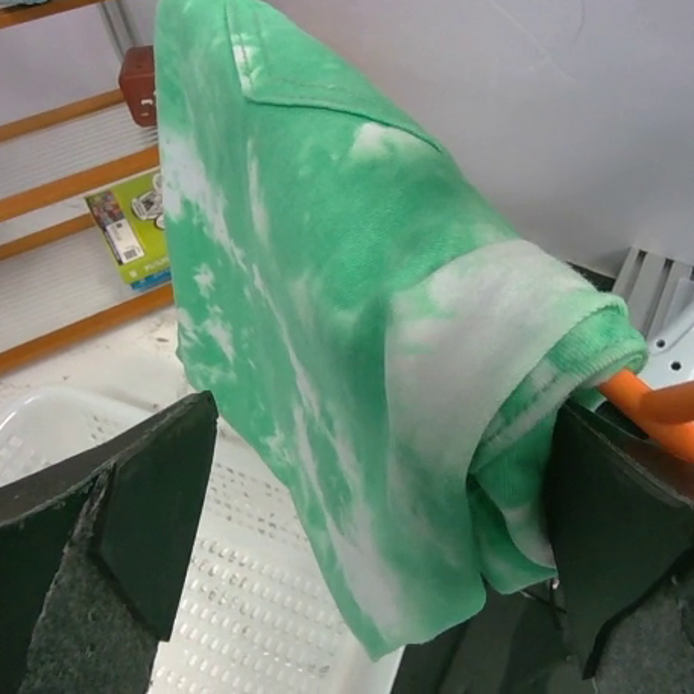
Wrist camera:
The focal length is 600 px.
Prompt: Report the distance the trousers seen at (325,269) lies ahead of the fingertips along the gripper's heading.
Response: 2.5 cm

Prompt: For alignment with the trousers seen at (325,269), what lateral step should the arm take?
Response: 1.1 cm to the left

